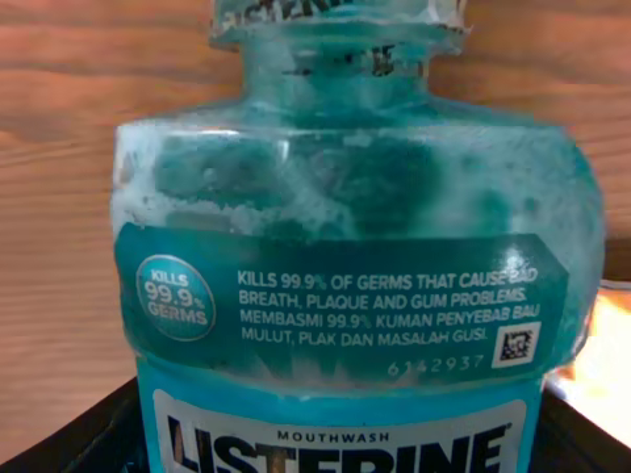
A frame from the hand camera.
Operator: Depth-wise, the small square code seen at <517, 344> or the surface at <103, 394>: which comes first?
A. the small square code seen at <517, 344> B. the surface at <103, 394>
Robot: A
